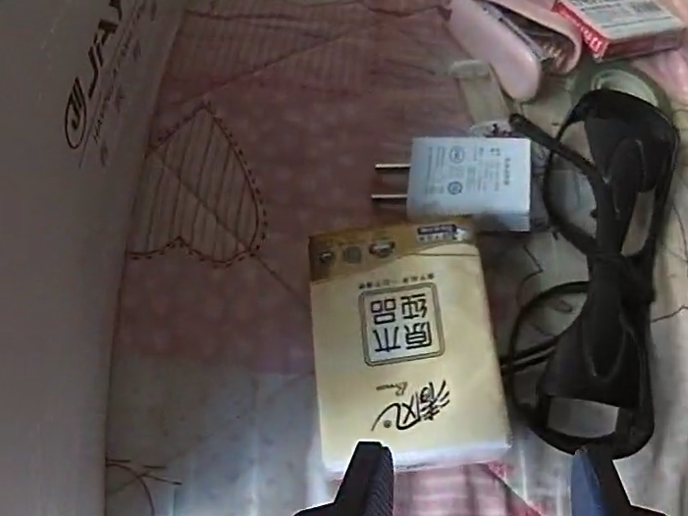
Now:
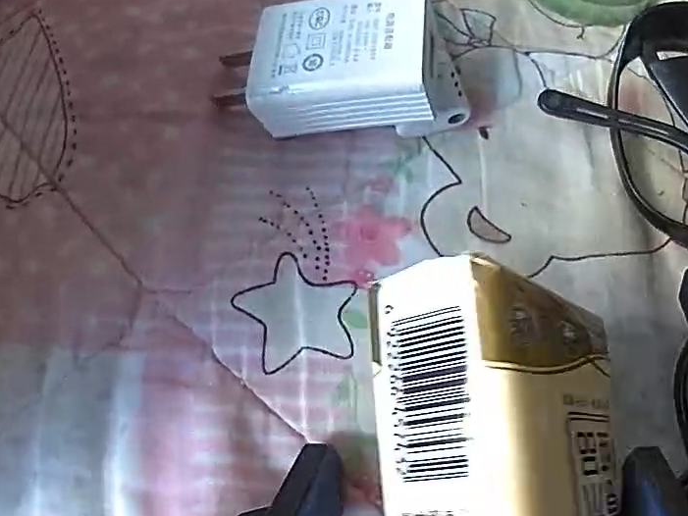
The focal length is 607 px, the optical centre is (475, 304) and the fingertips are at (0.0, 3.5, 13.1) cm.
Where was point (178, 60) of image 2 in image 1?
[337, 164]
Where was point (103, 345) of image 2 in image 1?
[307, 371]
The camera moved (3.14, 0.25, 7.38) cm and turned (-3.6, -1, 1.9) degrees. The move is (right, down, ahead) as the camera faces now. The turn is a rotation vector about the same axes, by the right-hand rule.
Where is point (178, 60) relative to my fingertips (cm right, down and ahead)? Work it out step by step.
In image 1: (337, 164)
Lens distortion: too large to triangulate
Depth ~ 14.0 cm
Right of the camera ~ -8.0 cm
Down from the camera ~ -6.6 cm
From the fingertips = (right, down, depth) - fingertips = (-8.0, -6.6, 14.0) - (0.0, 3.5, 13.1) = (-8.0, -10.1, 0.9) cm
Between the fingers? no
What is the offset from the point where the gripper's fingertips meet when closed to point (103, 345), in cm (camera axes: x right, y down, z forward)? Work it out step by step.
In image 1: (307, 371)
Lens distortion: too large to triangulate
Depth ~ 11.5 cm
Right of the camera ~ -8.2 cm
Down from the camera ~ 0.9 cm
From the fingertips = (right, down, depth) - fingertips = (-8.2, 0.9, 11.5) - (0.0, 3.5, 13.1) = (-8.2, -2.6, -1.6) cm
Between the fingers? no
